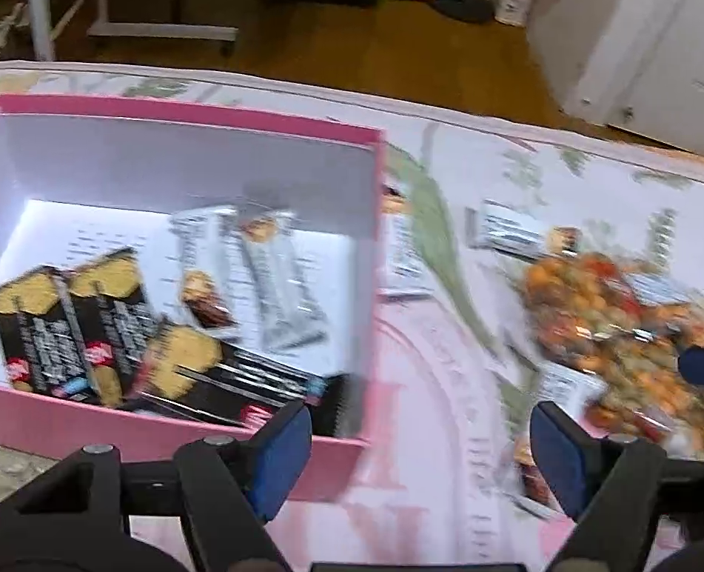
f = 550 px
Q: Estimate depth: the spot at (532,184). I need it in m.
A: 0.501 metres.
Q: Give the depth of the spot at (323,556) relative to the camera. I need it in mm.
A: 294 millimetres.
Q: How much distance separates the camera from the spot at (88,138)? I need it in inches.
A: 14.0 inches.
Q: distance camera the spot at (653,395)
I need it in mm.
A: 355 millimetres.
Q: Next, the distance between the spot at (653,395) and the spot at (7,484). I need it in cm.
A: 44.8 centimetres.
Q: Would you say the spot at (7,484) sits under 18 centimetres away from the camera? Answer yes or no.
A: No.
